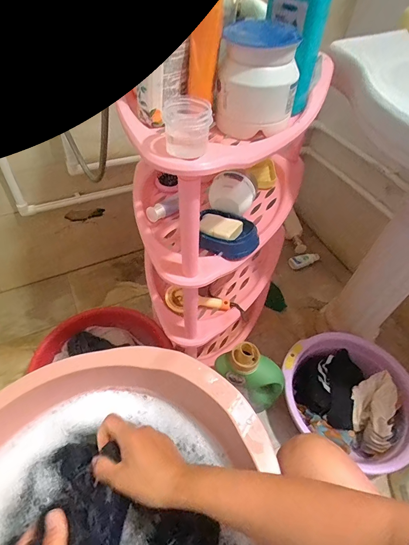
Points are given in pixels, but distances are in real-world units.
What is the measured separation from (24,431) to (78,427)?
0.245 ft

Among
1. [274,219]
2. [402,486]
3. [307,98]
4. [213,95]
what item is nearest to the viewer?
[213,95]

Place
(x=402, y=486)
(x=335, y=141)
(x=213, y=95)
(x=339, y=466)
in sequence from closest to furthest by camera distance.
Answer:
(x=339, y=466)
(x=213, y=95)
(x=402, y=486)
(x=335, y=141)

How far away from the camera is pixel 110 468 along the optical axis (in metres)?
0.389

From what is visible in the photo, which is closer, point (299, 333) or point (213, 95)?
point (213, 95)

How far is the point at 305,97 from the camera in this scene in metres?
0.517

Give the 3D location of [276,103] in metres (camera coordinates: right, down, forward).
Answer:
(0.094, -0.222, 0.431)

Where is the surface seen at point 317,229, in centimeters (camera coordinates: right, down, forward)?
(45.5, -17.2, 132.2)

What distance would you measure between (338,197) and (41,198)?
0.947 m

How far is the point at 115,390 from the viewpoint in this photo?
52.0cm

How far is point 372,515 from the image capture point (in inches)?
11.33

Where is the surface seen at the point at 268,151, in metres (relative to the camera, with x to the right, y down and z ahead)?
(0.086, -0.163, 0.440)

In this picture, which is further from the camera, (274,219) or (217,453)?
(274,219)

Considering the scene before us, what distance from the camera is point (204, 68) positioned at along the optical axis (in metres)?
0.422

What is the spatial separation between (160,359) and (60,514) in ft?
0.676

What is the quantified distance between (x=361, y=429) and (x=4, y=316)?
1096mm

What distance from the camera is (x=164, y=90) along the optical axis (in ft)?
1.411

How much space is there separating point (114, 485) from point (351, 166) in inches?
40.65

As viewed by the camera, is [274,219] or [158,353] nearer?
[158,353]

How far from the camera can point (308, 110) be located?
1.679ft

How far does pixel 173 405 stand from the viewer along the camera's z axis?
51.3cm

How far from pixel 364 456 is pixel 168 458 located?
0.648 metres

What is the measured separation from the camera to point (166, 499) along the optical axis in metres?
0.360
